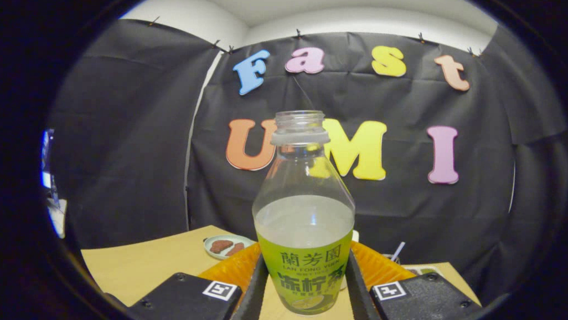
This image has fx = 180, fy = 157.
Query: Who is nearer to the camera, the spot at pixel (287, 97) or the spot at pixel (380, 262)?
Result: the spot at pixel (380, 262)
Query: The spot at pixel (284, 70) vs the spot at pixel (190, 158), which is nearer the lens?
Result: the spot at pixel (284, 70)
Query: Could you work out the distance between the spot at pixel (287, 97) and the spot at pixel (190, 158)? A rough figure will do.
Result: 670 millimetres
